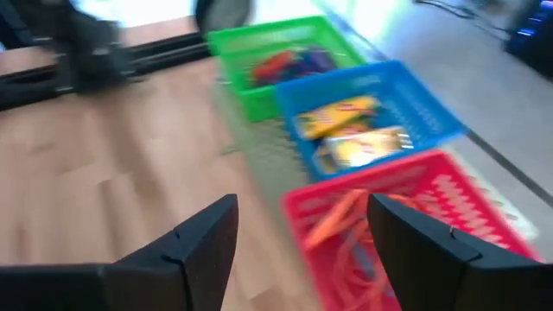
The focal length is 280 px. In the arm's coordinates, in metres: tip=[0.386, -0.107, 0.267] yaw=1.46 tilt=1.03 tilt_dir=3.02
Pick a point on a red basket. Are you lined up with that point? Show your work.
Red basket: pixel (432, 207)
Going straight down, the gripper lands: below the image
Gap right in the image: about 0.126 m
Gap up in the image: about 0.064 m
Image right, in the arm's axes = (cos(yaw), sin(yaw)) = (cos(1.46), sin(1.46)) = (0.111, 0.994)
Image up, in the arm's axes = (-sin(yaw), cos(yaw)) = (-0.994, 0.111)
Move = gap right * image right + gap up * image up = 0.126 * (0.111, 0.994) + 0.064 * (-0.994, 0.111) = (-0.050, 0.132) m
New position = tip + move = (0.386, -0.107) + (-0.050, 0.132) = (0.336, 0.025) m
Distance to move = sqrt((-0.050)^2 + 0.132^2) = 0.141 m
Lined up (within 0.02 m)? 0.141 >= 0.02, so no
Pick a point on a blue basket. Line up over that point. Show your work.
Blue basket: pixel (406, 103)
Going straight down, the gripper lands: below the image
Gap right in the image: about 0.126 m
Gap up in the image: about 0.180 m
Image right, in the arm's axes = (cos(yaw), sin(yaw)) = (cos(1.46), sin(1.46)) = (0.111, 0.994)
Image up, in the arm's axes = (-sin(yaw), cos(yaw)) = (-0.994, 0.111)
Move = gap right * image right + gap up * image up = 0.126 * (0.111, 0.994) + 0.180 * (-0.994, 0.111) = (-0.165, 0.145) m
New position = tip + move = (0.386, -0.107) + (-0.165, 0.145) = (0.221, 0.038) m
Distance to move = sqrt((-0.165)^2 + 0.145^2) = 0.220 m
Lined up already (within 0.02 m)? 0.220 >= 0.02, so no
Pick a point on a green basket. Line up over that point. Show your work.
Green basket: pixel (258, 43)
Going straight down, the gripper lands: below the image
Gap right in the image: about -0.040 m
Gap up in the image: about 0.267 m
Image right, in the arm's axes = (cos(yaw), sin(yaw)) = (cos(1.46), sin(1.46)) = (0.111, 0.994)
Image up, in the arm's axes = (-sin(yaw), cos(yaw)) = (-0.994, 0.111)
Move = gap right * image right + gap up * image up = -0.040 * (0.111, 0.994) + 0.267 * (-0.994, 0.111) = (-0.270, -0.010) m
New position = tip + move = (0.386, -0.107) + (-0.270, -0.010) = (0.116, -0.117) m
Distance to move = sqrt((-0.270)^2 + (-0.010)^2) = 0.270 m
Lined up already (within 0.02 m)? 0.270 >= 0.02, so no
